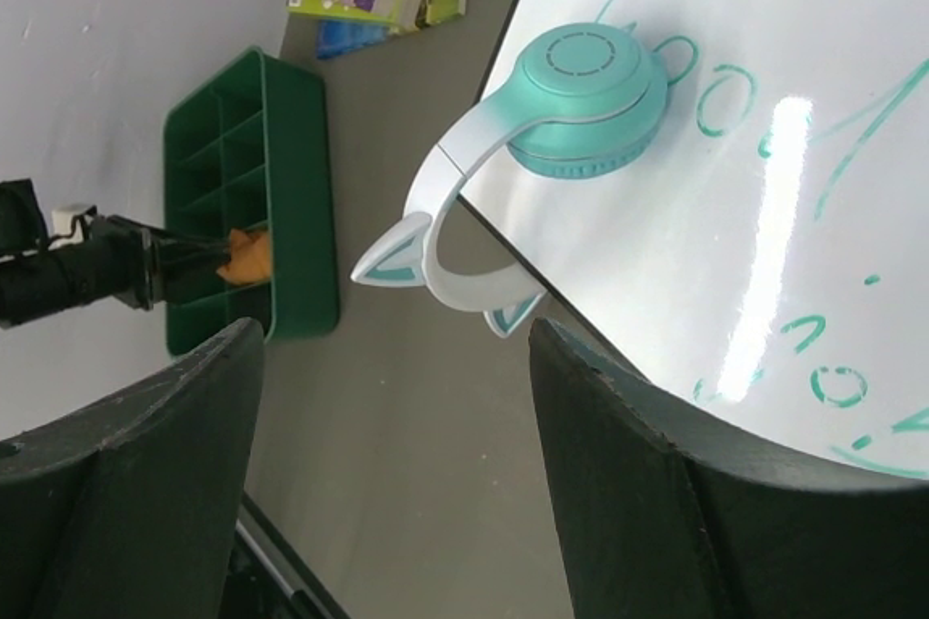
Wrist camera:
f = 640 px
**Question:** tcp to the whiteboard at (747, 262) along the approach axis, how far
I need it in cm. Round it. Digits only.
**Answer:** 12

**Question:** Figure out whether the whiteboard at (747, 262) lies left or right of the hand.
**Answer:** right

